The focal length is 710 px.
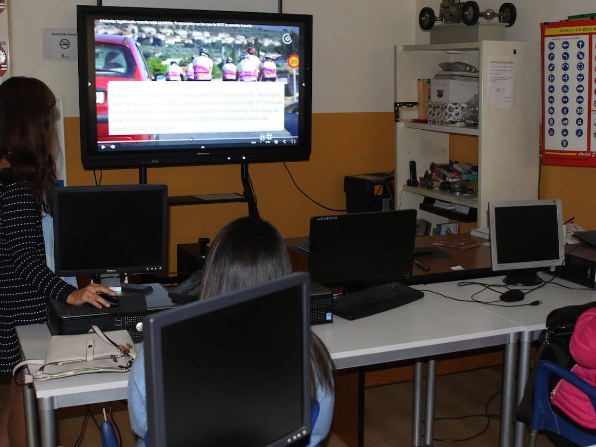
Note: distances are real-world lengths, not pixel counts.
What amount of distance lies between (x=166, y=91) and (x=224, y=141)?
0.48 m

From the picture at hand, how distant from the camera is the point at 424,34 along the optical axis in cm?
532

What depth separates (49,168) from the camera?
7.90ft

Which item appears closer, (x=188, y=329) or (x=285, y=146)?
(x=188, y=329)

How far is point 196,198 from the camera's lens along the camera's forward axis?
14.5ft

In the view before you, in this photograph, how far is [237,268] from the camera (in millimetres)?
1494

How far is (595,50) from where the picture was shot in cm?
367

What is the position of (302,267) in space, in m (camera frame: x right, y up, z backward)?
(0.02, -0.23, -3.69)

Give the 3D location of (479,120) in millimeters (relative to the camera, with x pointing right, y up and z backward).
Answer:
(1045, 592, -4106)

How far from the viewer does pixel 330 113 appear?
512cm

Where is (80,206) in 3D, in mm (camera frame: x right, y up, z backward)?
(-755, 58, -2457)

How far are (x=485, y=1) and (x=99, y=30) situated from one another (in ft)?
8.17

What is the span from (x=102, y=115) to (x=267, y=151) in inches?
41.8

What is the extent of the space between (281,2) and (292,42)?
417 millimetres

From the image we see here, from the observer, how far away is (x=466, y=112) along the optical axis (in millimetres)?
4403

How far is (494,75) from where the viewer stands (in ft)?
13.4

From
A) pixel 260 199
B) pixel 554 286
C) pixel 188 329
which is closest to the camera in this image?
pixel 188 329

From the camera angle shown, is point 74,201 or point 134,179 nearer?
point 74,201

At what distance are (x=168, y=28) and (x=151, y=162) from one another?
2.63 ft

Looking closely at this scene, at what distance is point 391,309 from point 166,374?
1673 millimetres

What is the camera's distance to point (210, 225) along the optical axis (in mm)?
4873

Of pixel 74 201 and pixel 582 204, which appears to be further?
pixel 582 204

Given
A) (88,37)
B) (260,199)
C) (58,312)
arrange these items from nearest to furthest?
(58,312), (88,37), (260,199)
